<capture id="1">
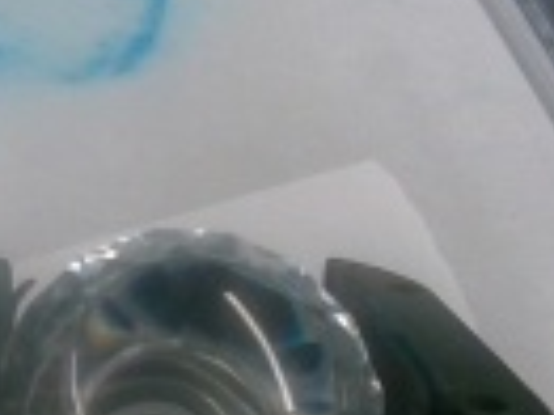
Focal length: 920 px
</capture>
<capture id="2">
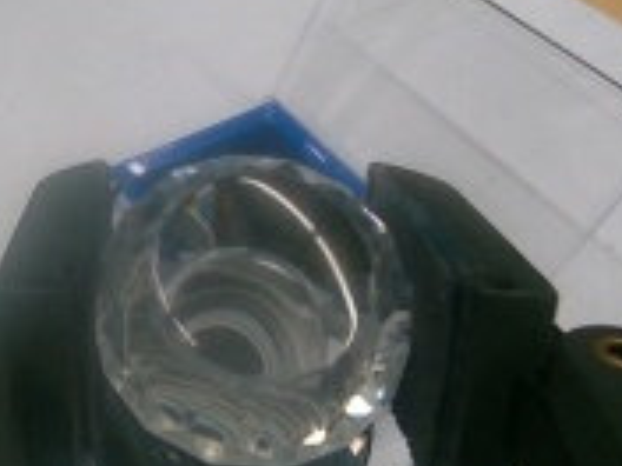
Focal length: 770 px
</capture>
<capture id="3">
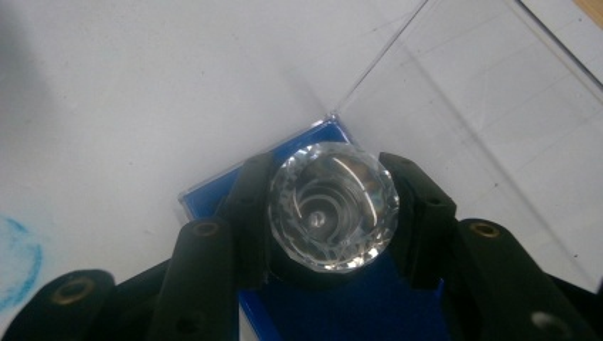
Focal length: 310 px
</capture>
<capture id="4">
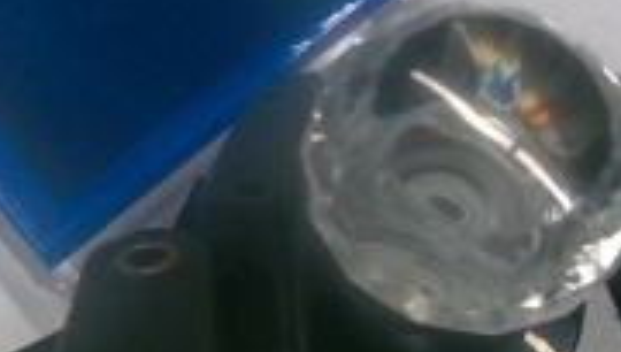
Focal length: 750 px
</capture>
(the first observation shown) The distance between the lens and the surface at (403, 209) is 169 mm.
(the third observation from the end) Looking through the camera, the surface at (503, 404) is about 83 mm away.
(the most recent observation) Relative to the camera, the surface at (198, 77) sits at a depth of 136 mm.
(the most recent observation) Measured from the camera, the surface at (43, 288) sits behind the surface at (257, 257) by 64 mm.
